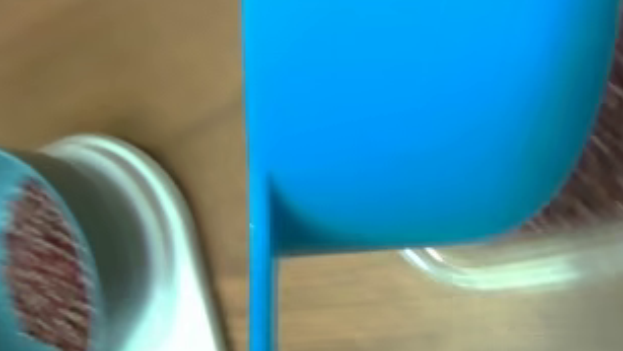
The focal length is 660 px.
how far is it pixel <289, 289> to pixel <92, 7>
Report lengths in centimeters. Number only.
23.3
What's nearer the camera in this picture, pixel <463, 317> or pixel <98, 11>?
pixel <463, 317>
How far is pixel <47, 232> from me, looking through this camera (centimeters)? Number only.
40.6
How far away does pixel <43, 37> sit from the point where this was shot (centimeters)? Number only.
46.9
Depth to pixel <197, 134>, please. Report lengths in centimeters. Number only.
42.0
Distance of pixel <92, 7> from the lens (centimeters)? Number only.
44.7
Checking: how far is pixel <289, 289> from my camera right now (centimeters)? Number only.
40.4
